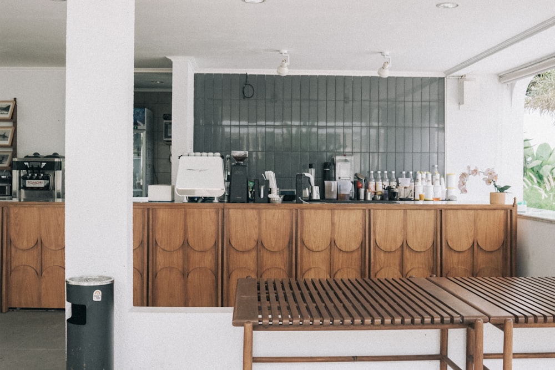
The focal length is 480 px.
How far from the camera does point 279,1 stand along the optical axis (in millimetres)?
3703

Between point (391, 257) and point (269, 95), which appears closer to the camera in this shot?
point (391, 257)

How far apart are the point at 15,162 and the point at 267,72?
127 inches

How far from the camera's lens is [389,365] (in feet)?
7.82

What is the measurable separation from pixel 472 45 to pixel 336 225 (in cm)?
255

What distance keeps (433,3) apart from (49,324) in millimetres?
3877

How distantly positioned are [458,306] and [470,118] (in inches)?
189

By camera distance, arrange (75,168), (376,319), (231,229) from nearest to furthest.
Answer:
1. (376,319)
2. (75,168)
3. (231,229)

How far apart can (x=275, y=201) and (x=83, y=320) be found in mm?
2001

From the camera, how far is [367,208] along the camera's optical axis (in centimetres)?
385

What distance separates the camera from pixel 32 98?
626cm

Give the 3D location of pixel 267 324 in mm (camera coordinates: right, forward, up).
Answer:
(-38, 1772, -513)

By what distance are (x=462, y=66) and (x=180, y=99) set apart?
3.36m

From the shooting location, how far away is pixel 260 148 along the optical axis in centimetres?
620

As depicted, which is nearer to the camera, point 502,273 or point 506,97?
point 502,273

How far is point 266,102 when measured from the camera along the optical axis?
618 centimetres

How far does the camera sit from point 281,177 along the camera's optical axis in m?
6.22

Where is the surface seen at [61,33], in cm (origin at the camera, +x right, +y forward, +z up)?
(-209, 467, 146)

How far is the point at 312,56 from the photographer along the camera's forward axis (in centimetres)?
548

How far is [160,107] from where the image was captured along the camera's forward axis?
27.1 feet

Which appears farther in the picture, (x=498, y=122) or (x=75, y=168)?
(x=498, y=122)

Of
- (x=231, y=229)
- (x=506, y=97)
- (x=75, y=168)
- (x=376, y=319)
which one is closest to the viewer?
(x=376, y=319)

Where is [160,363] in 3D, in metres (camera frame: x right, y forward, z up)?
(-0.57, 2.35, -0.87)
